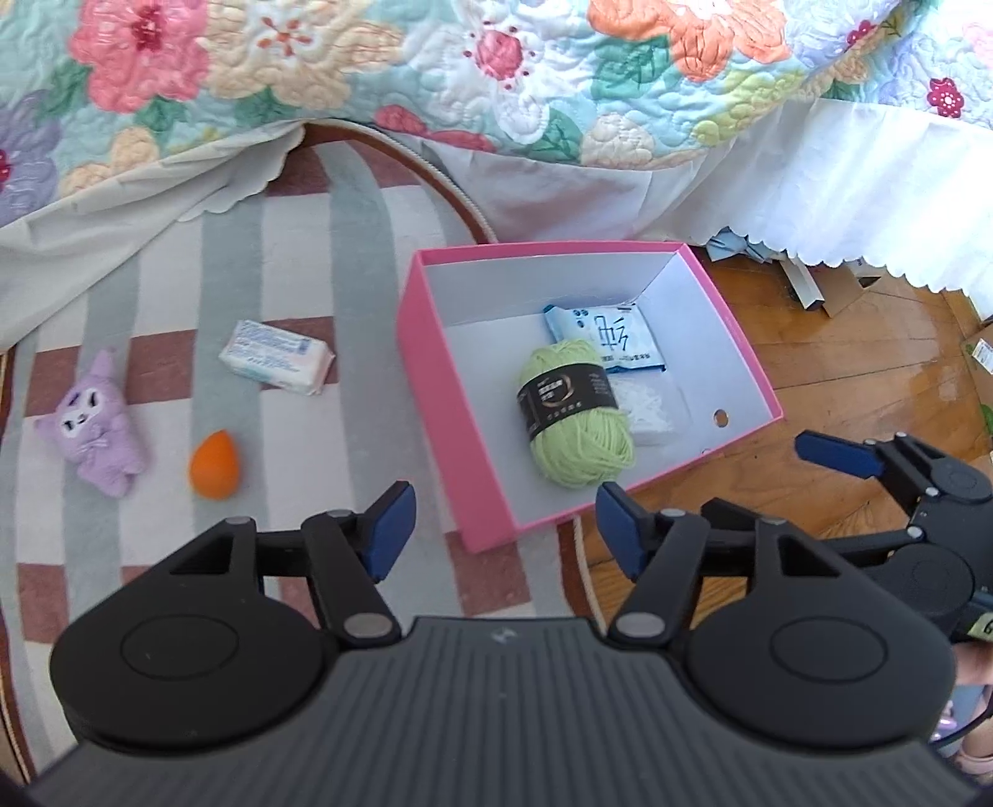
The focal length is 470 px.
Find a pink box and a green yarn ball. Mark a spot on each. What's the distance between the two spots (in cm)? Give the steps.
Pink box: pixel (434, 397), depth ≈ 33.2 cm
Green yarn ball: pixel (573, 428), depth ≈ 33.7 cm
Gap across the image ≈ 10.4 cm
Depth gap = 33.7 - 33.2 = 0.5 cm
Distance = √(gap across the image² + depth gap²) = √(10.4² + 0.5²) = 10.4 cm
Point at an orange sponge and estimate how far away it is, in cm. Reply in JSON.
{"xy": [214, 466], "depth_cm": 28.1}
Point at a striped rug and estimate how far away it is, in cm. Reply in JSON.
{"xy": [185, 279], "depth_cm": 36.1}
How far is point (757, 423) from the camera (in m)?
0.392
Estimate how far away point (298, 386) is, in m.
0.348
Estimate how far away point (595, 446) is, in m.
0.333
